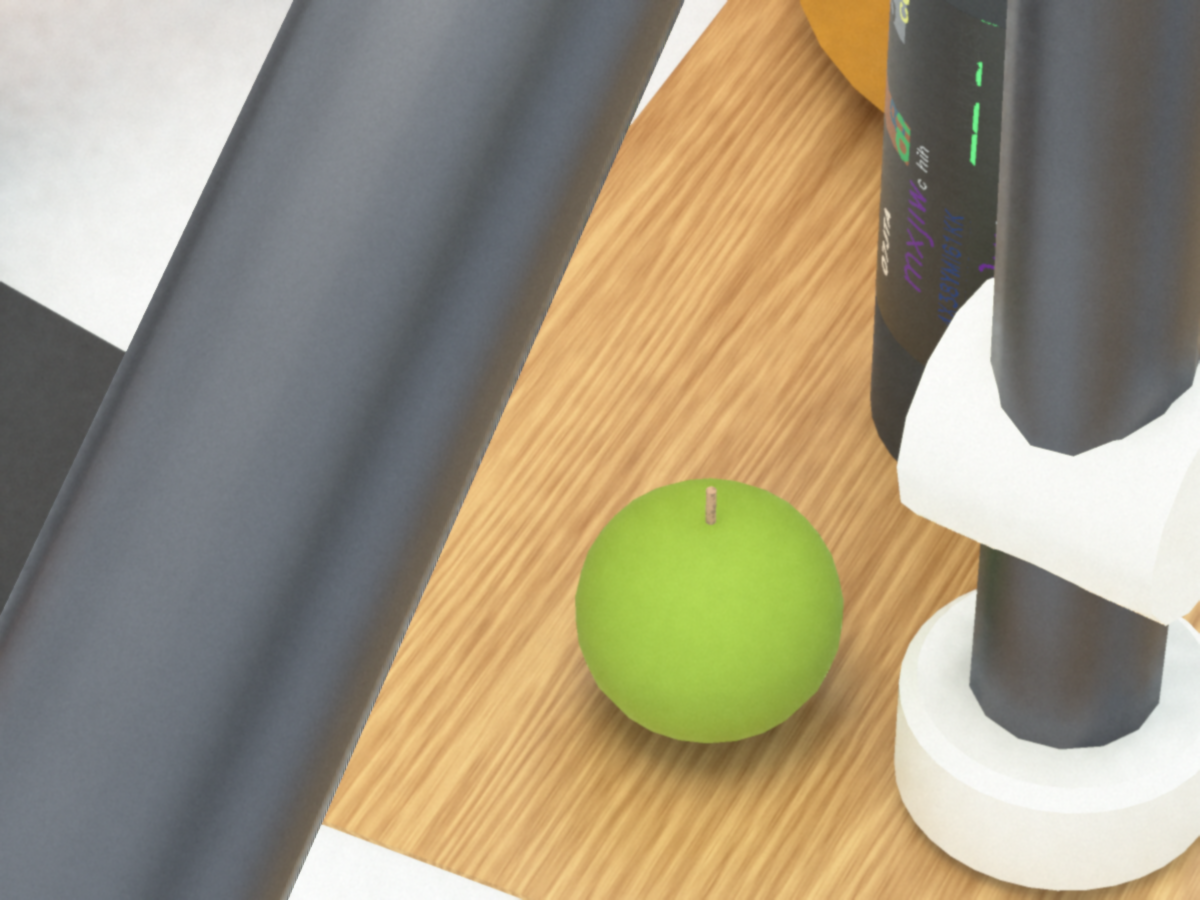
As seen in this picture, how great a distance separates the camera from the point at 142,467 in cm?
50.6

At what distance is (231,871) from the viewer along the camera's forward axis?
0.495 metres

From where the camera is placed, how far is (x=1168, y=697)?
1004 mm

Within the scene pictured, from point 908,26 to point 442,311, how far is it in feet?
1.723

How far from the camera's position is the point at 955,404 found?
0.940 m

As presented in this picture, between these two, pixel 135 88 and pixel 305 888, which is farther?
pixel 135 88

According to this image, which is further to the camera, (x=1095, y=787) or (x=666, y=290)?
(x=666, y=290)

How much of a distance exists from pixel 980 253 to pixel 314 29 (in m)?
0.532

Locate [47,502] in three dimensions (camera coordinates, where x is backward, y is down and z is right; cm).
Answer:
(-109.3, 1.3, -14.2)

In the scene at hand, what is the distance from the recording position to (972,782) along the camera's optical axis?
989 mm

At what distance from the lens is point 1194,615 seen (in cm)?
107.3

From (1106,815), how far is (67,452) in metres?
0.296

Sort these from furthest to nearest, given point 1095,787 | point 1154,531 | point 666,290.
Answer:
point 666,290, point 1095,787, point 1154,531

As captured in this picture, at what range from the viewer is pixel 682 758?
103.8 cm

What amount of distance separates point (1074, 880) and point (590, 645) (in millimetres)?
128

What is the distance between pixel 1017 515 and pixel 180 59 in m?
0.395

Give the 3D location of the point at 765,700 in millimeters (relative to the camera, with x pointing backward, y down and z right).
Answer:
(-1012, 60, 39)

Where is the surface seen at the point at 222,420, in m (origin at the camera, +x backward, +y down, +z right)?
(-0.506, -0.004, -0.045)

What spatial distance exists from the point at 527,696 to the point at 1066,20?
277mm

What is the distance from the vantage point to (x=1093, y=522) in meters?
0.928

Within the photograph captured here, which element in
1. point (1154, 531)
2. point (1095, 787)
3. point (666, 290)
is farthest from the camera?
point (666, 290)

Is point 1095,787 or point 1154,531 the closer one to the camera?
point 1154,531

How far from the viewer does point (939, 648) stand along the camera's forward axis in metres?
1.016
